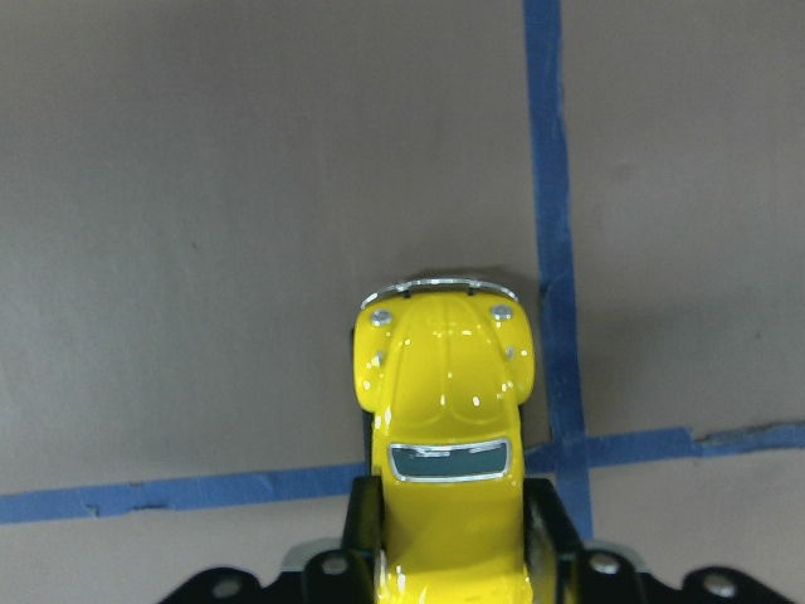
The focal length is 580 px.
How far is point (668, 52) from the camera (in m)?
0.160
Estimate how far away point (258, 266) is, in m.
0.167
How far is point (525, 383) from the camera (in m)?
0.151
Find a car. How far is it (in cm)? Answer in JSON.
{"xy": [443, 346], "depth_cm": 14.7}
